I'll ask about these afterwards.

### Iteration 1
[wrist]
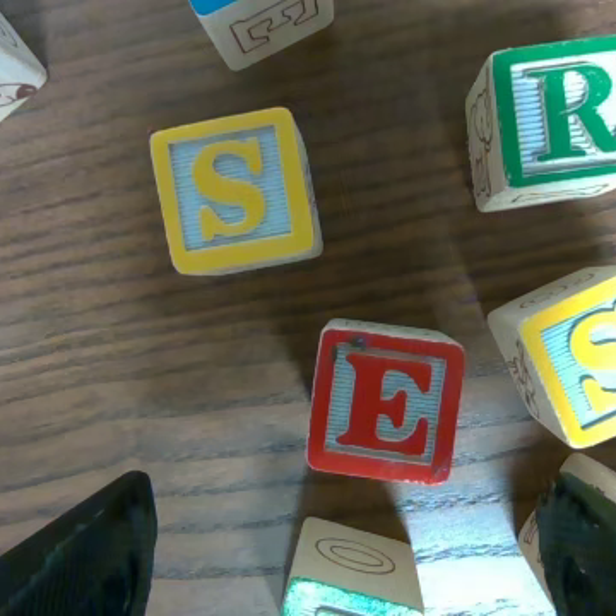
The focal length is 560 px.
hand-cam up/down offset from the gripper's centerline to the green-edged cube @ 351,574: Down by 35 millimetres.

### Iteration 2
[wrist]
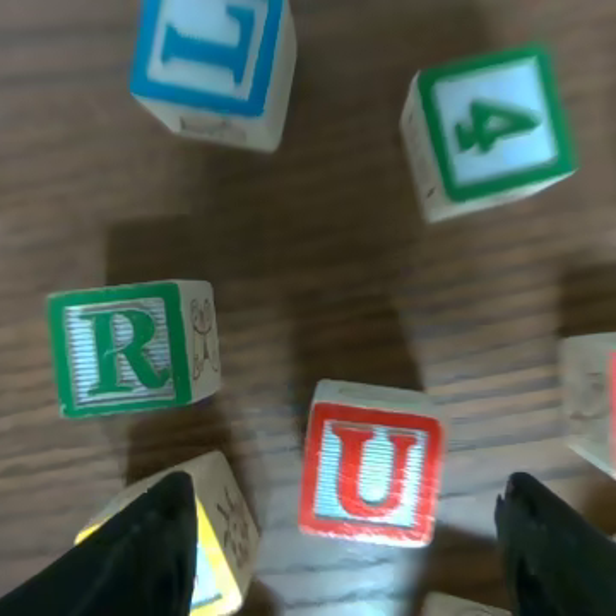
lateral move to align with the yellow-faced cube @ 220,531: Left by 27 millimetres.
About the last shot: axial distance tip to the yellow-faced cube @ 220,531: 21 millimetres.
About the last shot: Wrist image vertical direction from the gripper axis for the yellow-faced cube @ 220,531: Down.
